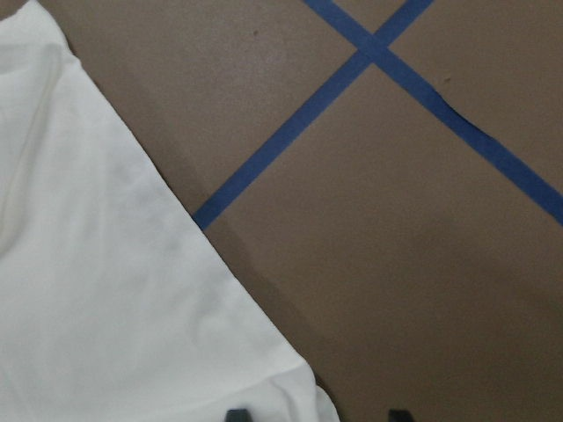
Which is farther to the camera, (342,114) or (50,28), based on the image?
(50,28)

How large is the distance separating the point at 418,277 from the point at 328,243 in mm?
42

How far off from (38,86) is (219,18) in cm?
10.6

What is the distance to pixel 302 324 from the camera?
18.7 cm

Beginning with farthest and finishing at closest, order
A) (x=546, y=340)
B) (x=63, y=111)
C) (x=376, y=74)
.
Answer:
(x=63, y=111)
(x=376, y=74)
(x=546, y=340)

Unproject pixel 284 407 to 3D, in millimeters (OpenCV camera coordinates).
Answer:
(1, 85, 175)

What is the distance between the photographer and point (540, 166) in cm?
17.9

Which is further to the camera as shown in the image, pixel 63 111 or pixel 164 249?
pixel 63 111

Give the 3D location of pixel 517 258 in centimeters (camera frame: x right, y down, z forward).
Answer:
(10.1, 2.1, 17.5)

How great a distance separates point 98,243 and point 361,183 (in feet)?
0.441

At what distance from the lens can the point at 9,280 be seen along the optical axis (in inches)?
8.37

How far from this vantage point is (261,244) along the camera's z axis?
19.6 centimetres

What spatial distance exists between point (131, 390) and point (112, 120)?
0.136 m

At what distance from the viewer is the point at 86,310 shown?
0.659 feet

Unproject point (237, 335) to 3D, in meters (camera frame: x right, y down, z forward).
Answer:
(-0.021, 0.058, 0.187)

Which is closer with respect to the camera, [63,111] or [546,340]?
[546,340]

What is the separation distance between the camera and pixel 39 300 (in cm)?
20.7

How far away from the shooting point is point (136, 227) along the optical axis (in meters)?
0.204

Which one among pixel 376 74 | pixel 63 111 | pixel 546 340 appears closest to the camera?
pixel 546 340

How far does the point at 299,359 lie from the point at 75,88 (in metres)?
0.185

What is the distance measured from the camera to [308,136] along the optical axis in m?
0.200

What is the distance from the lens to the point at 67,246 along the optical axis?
0.690 ft

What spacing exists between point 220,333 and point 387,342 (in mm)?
76
